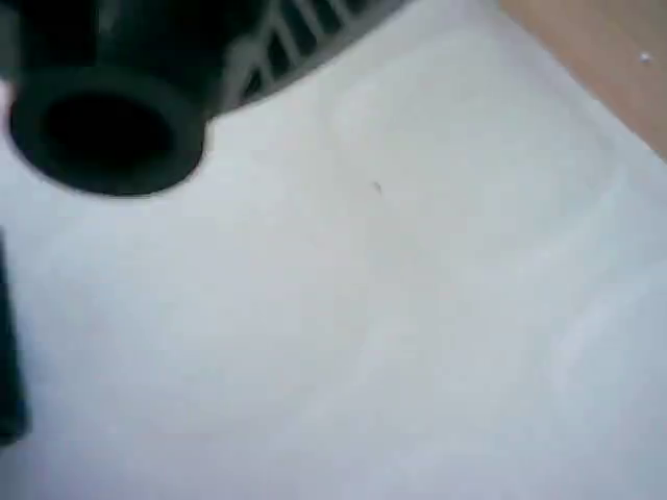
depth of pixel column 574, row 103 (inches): 7.2
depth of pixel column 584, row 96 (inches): 7.2
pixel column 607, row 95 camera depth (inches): 7.2
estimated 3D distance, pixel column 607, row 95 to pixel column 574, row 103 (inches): 0.5
